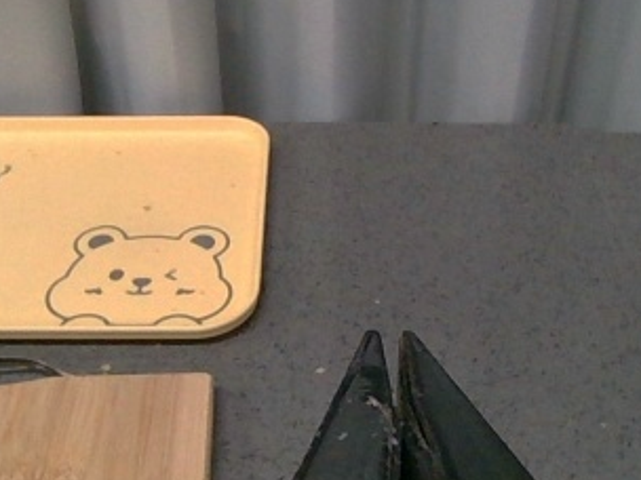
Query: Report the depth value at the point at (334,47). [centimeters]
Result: 63.2
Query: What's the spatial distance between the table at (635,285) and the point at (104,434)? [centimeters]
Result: 31.7
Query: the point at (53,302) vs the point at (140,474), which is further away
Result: point at (53,302)
